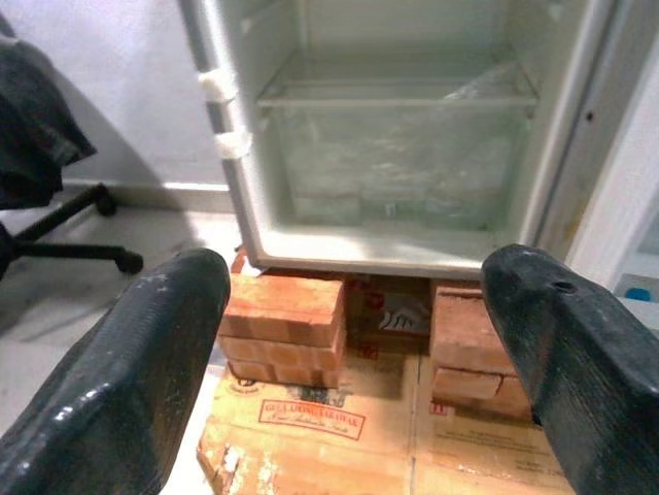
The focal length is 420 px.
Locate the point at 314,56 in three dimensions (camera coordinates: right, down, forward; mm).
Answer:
(-30, -367, 799)

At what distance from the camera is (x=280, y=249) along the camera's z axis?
2.322 ft

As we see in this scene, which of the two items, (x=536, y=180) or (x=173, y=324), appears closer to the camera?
(x=173, y=324)

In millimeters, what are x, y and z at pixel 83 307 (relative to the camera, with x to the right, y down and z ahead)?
(-568, 139, 962)

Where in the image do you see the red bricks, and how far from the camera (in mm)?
(283, 325), 666 mm

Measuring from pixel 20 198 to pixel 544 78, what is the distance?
0.876 meters

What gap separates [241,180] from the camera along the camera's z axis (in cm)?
60.8

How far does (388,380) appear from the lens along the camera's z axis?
77.7cm

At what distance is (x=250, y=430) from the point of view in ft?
2.342

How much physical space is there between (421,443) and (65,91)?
116.9cm

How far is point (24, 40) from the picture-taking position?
0.997 m

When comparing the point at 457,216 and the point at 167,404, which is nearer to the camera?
the point at 167,404

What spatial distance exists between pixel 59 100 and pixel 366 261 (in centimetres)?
67.9

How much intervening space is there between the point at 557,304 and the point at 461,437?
706mm

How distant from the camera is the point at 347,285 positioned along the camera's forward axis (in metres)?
0.747

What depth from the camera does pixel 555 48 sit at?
484 mm

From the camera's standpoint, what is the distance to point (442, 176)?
653mm
